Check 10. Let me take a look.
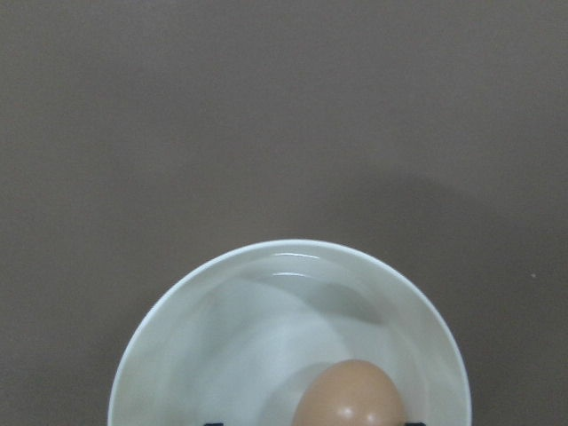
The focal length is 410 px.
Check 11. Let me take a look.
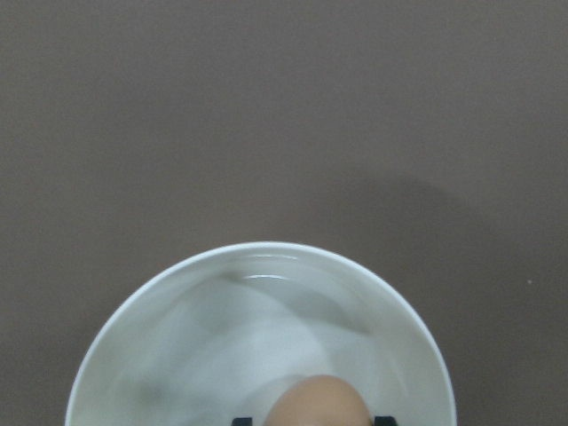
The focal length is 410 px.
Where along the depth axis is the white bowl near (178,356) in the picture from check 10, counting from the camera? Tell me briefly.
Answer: 17.3cm, roughly.
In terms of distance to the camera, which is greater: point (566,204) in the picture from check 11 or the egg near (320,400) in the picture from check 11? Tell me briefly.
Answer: Point (566,204) in the picture from check 11, it's more distant.
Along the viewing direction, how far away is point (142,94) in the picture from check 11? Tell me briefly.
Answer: 17.3cm or so.
